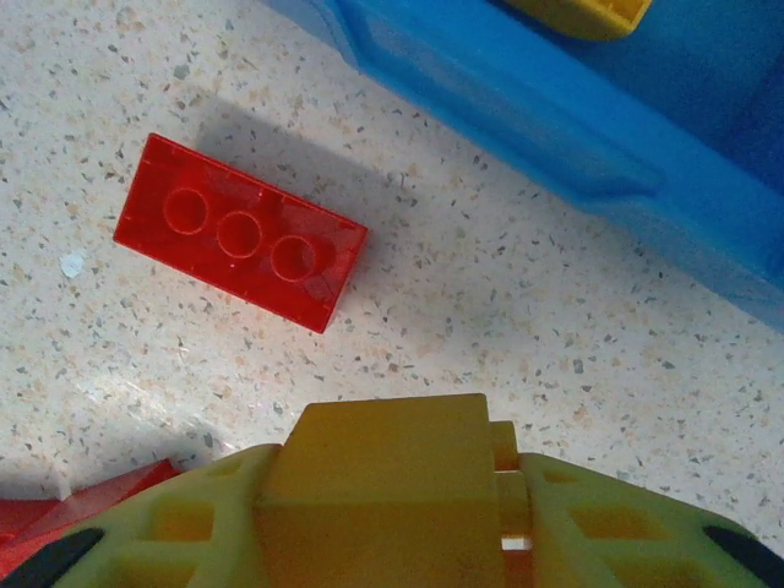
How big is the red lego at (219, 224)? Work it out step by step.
Real size ≈ 6.4 cm
Endpoints: (131, 186), (346, 281)
Apparent size = √((346 - 131)² + (281 - 186)²) = 235 px
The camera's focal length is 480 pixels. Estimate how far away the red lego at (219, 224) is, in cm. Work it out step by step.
Distance = focal length · real size / apparent size = 480 · 6.4 / 235 = 13.1 cm
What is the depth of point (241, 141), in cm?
14.8
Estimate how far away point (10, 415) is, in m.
0.16
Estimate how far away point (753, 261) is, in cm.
9.2
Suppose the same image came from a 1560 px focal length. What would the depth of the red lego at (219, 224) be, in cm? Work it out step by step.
Distance = focal length · real size / apparent size = 1560 · 6.4 / 235 = 42.5 cm
